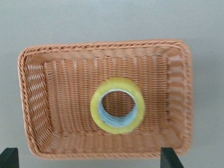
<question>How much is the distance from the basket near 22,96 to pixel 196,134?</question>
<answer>39.6 centimeters</answer>
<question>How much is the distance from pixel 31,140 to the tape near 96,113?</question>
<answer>15.1 centimeters</answer>
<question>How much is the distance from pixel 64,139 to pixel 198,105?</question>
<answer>31.5 centimeters</answer>
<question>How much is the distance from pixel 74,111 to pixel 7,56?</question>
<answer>20.0 centimeters</answer>
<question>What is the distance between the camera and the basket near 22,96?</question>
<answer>49.0 centimeters</answer>
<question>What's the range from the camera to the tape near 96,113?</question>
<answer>50.3 centimeters</answer>
